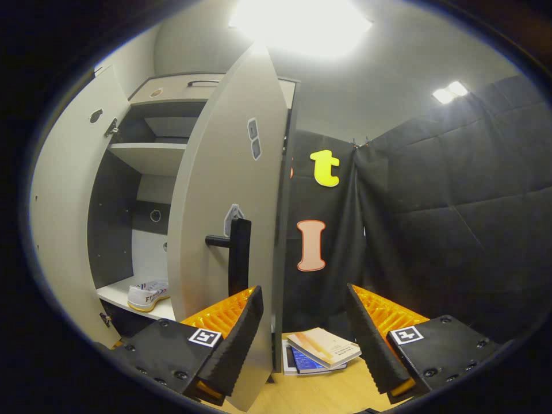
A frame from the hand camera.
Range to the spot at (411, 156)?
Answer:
Roughly 64.5 cm from the viewpoint.
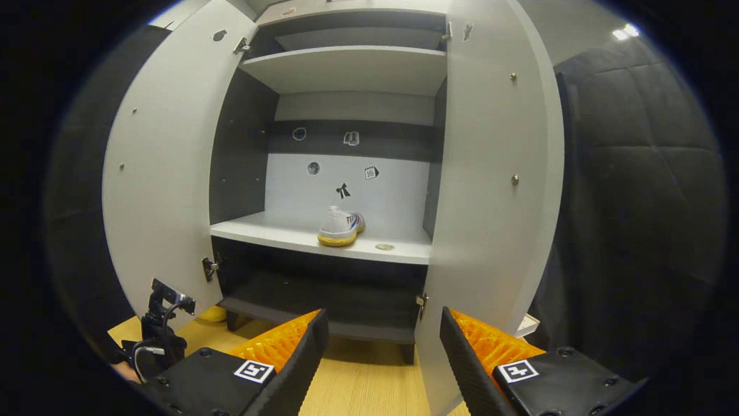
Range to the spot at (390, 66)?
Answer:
Roughly 42.3 cm from the viewpoint.
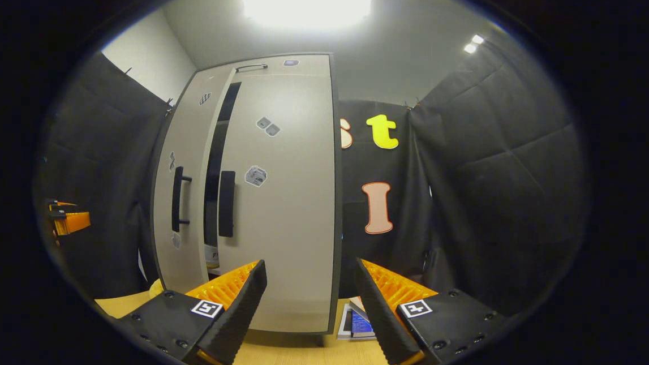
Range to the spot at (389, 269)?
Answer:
Roughly 81.9 cm from the viewpoint.
